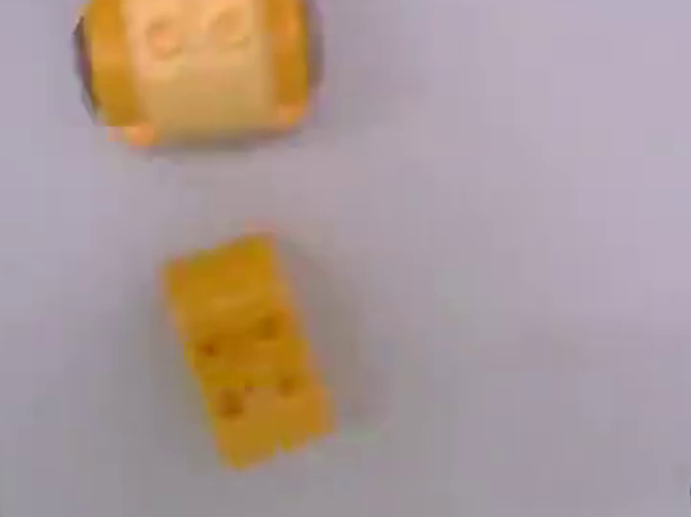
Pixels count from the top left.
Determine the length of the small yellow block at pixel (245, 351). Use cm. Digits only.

5.8

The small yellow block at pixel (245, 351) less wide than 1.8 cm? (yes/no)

no

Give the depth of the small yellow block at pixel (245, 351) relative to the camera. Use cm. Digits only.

20.2

